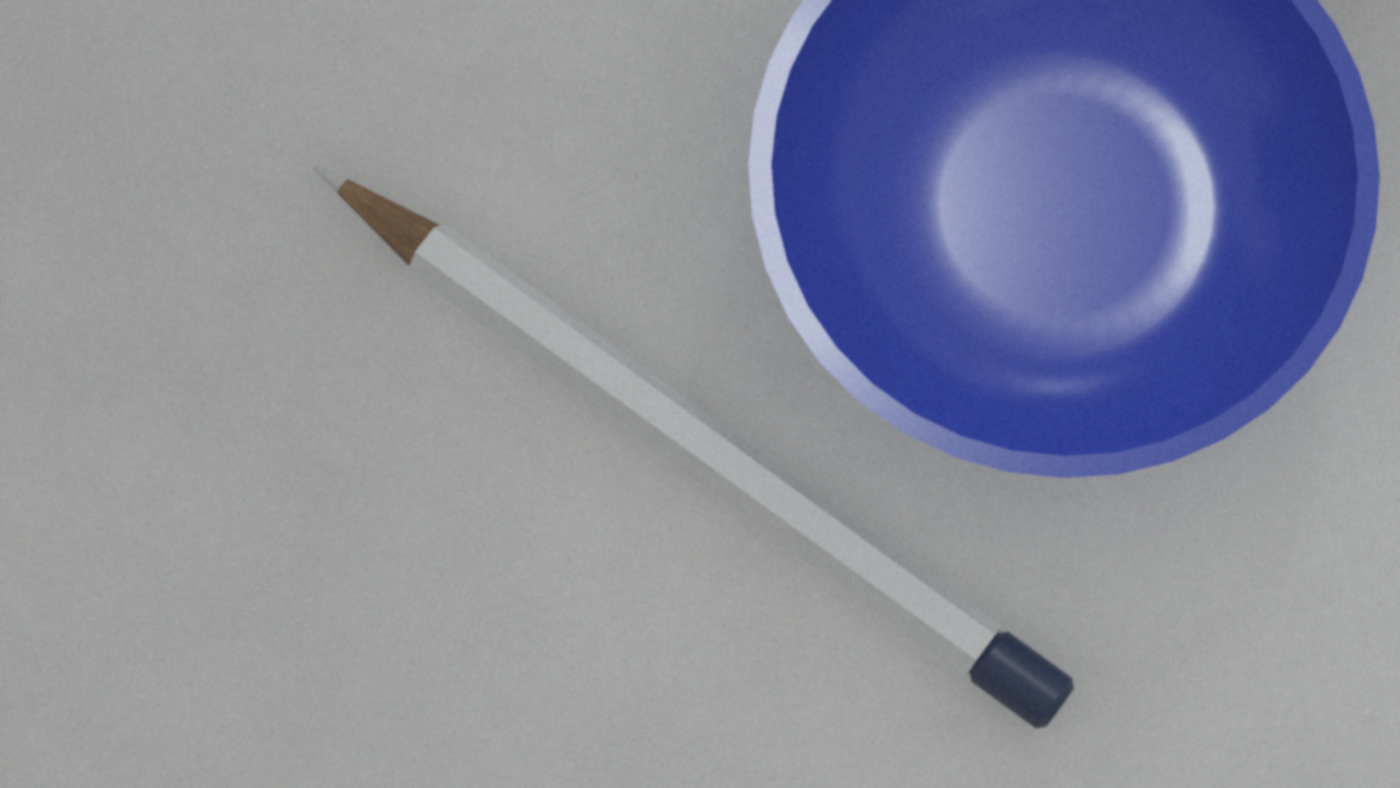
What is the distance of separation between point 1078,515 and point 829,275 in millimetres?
48

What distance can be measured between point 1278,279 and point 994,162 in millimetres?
43

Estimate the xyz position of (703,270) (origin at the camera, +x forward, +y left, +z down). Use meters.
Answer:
(0.607, 0.000, -0.017)

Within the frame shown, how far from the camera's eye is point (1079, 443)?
23.06 inches

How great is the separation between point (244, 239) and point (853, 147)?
0.281ft

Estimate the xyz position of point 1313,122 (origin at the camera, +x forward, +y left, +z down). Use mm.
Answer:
(597, -84, -37)

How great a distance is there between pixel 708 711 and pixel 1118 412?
6.9cm

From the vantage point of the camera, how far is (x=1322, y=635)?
23.41 inches

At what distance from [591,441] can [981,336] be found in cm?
5.6

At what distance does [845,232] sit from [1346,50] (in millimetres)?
72

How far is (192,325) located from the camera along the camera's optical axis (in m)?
0.605

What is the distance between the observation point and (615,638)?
59.5cm

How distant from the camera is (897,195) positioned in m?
0.605

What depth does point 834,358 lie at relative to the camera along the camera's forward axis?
0.582 m

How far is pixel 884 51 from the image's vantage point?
605 mm

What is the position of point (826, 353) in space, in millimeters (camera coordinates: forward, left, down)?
(582, -17, -5)

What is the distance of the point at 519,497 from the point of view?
599 millimetres

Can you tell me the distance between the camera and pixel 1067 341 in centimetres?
60.0
